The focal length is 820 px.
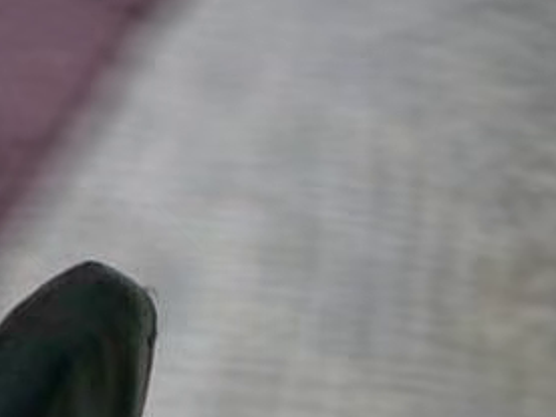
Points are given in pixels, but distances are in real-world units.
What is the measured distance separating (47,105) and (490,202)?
35.6cm

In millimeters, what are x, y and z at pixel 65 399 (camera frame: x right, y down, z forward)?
(-19, 17, 74)

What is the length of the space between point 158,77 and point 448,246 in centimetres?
30.9

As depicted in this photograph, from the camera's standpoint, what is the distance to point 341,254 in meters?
0.568

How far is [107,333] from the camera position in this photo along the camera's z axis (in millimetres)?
87

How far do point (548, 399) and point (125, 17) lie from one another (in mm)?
527

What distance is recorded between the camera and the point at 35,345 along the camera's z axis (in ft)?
0.256

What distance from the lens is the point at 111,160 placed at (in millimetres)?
652

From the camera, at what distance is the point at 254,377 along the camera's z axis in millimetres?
490

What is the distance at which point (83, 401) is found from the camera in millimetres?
78

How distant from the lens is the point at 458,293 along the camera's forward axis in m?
0.540

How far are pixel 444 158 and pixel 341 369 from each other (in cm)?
22.6

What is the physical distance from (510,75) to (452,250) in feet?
0.786

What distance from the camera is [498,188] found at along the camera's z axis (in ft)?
2.029

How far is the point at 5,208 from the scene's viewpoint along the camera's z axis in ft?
1.989

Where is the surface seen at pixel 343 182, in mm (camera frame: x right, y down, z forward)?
(50, -19, 626)

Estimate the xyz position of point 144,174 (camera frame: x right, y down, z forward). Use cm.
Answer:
(-10.0, -2.5, 63.8)

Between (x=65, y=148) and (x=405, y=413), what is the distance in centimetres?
35.0
